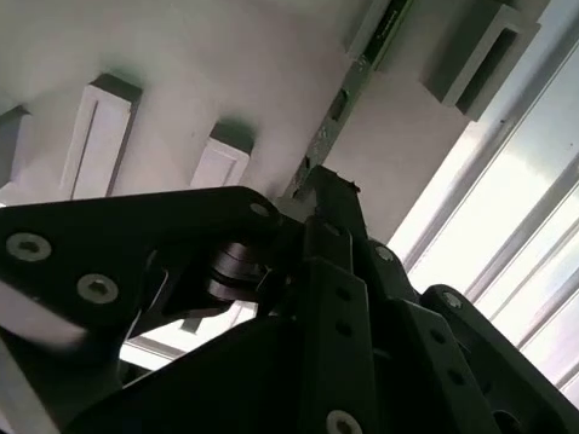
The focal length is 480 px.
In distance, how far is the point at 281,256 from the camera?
0.118 m

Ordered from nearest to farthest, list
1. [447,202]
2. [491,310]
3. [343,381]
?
[343,381], [447,202], [491,310]

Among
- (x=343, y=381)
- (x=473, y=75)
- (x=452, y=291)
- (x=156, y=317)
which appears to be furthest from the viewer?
(x=473, y=75)

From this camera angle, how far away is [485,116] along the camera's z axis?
19.4 cm

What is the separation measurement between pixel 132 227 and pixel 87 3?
0.119m

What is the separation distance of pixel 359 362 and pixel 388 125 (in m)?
0.128

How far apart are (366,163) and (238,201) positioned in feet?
0.294

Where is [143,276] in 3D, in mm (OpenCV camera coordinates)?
(-25, 10, 82)

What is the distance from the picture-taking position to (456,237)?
222 mm

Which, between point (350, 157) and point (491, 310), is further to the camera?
point (491, 310)

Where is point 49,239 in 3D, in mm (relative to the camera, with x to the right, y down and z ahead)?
(-39, 4, 78)

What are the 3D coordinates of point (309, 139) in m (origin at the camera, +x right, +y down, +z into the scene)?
(0.008, -0.031, 0.193)

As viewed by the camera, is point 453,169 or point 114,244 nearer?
point 114,244

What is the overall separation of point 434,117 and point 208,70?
0.088 m

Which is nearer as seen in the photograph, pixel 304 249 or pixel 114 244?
pixel 114 244

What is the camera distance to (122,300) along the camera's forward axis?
2.94 inches

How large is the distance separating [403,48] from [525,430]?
5.17 inches

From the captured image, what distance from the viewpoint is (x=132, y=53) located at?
0.178 m

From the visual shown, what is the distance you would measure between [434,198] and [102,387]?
0.565 ft

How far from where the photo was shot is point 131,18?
17.2cm

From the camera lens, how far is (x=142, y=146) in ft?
0.644

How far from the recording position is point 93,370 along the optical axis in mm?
73

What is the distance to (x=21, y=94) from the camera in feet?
0.617
